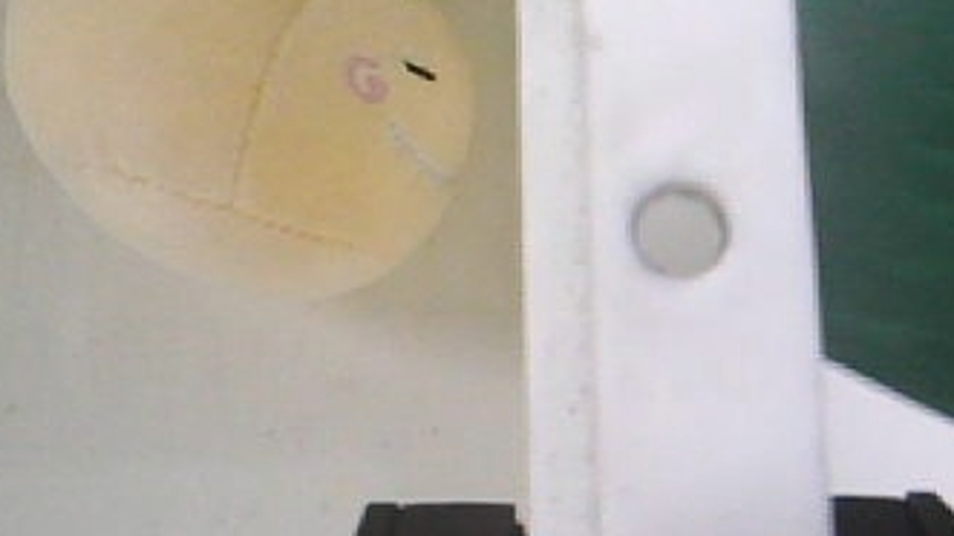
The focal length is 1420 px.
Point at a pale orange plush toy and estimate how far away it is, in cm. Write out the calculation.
Pixel: (234, 76)
Edge pixels: (26, 135), (468, 68)
Span in pixels = sqrt((468 - 26)**2 + (135 - 68)**2) = 447 px
True span ~ 8.6 cm
Distance from the camera = focal length * true span / span in pixels = 1420 * 8.6 / 447 = 27.3 cm
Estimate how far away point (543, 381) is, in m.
0.099
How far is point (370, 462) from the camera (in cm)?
31.9
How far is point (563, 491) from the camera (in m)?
0.095
